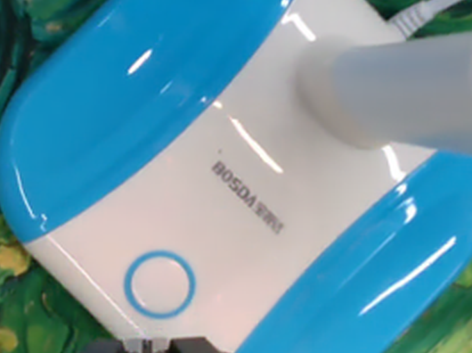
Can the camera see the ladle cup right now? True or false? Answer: false
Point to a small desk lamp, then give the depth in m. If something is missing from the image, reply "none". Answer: 219,154, 0.301 m
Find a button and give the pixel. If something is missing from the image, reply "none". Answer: 159,287
